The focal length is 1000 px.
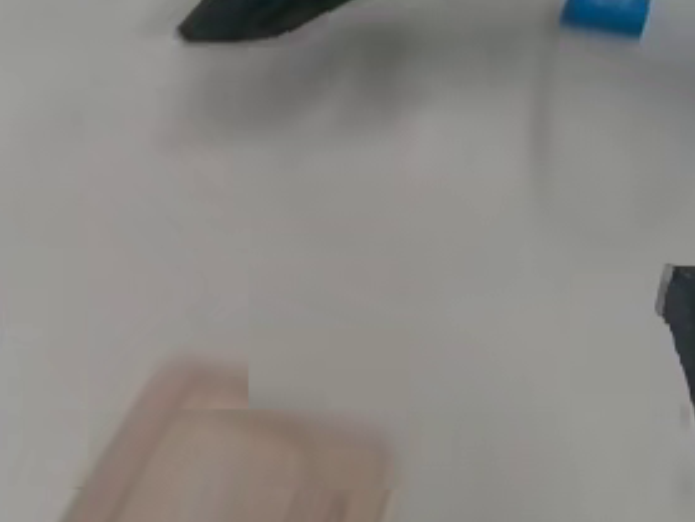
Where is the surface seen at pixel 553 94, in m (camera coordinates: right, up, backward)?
(0.071, 0.058, -0.351)

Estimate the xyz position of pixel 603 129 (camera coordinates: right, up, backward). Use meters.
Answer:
(0.084, 0.044, -0.335)

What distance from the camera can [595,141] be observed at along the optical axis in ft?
1.079

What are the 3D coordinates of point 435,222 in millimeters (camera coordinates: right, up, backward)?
(25, 11, -289)

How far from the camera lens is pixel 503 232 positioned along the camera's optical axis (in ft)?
0.945

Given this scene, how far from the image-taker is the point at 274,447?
0.218 m

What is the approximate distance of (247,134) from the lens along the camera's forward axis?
320mm

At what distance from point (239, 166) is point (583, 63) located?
0.468 ft

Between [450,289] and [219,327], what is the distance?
0.062m

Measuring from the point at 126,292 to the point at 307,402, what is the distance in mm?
59

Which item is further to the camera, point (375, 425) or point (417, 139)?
point (417, 139)

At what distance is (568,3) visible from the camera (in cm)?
39.4

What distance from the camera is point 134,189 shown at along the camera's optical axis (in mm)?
292

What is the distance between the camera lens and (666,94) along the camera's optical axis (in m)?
0.355

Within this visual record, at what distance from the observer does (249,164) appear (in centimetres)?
30.7

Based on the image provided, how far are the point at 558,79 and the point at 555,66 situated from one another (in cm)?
1.0

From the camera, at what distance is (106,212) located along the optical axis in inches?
11.17

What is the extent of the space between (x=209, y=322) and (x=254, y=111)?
0.342 feet

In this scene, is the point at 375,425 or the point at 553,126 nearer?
the point at 375,425

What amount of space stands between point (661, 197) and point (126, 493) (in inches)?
7.27
